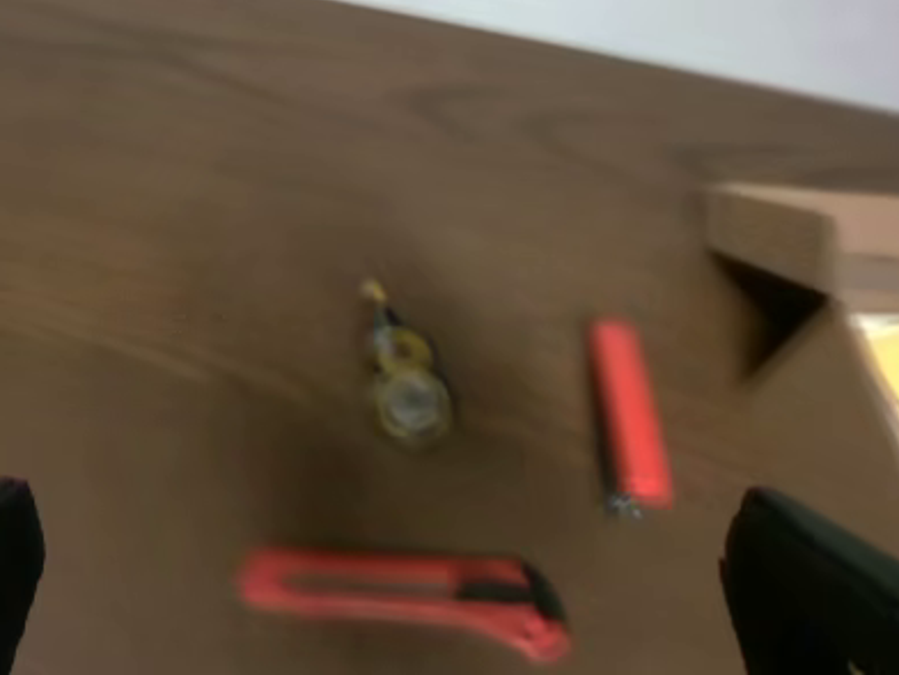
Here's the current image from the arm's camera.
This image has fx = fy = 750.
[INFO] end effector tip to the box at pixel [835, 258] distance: 33.3 centimeters
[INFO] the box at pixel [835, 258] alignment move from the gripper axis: right: 21.4 centimeters / down: 7.8 centimeters
